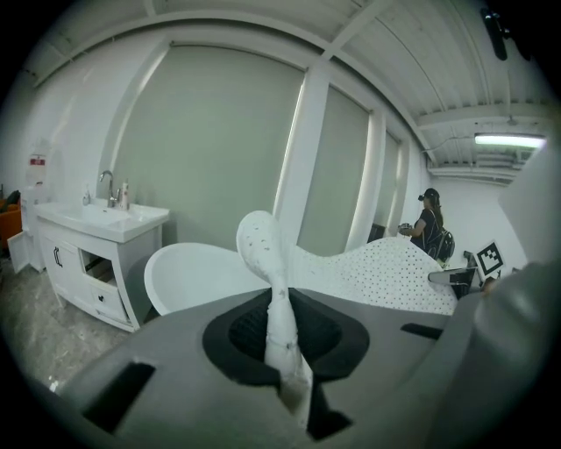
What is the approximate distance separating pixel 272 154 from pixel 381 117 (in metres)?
1.62

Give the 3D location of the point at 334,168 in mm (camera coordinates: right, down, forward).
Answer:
(567, -598, 1301)

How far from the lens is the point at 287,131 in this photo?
1.07 meters

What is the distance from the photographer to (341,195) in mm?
1396

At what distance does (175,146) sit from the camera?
0.81 meters

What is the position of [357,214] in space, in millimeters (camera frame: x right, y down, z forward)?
(923, -123, 1482)

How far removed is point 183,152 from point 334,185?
1.46 meters

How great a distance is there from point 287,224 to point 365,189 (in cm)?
108.9

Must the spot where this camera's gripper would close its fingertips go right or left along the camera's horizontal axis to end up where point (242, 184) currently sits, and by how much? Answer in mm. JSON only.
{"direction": "left", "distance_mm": 331}

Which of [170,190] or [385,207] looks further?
[385,207]

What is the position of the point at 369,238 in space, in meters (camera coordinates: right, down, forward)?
(1.519, 0.235, 2.034)

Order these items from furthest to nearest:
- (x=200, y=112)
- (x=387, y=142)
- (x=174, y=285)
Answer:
1. (x=387, y=142)
2. (x=200, y=112)
3. (x=174, y=285)

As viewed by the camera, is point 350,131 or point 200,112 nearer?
point 200,112

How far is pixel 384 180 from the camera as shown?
1.62 metres

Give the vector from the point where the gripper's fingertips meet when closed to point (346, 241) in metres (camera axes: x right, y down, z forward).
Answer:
(0.814, 0.163, 1.451)

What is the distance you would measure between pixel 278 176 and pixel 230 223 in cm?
58.0

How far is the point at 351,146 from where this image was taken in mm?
1320

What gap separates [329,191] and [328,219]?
0.30 meters

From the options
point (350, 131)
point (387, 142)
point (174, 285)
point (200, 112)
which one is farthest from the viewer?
point (387, 142)

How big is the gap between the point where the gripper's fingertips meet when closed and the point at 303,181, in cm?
106.9

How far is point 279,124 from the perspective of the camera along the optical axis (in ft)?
3.38

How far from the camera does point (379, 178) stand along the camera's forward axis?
1309 mm

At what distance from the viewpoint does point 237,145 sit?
3.174ft

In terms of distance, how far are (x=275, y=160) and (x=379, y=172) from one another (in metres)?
1.22

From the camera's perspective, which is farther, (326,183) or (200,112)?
(326,183)

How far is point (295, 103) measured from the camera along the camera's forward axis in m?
1.02

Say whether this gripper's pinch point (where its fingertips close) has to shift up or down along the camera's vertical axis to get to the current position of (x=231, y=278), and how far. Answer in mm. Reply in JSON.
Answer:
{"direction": "down", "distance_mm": 330}
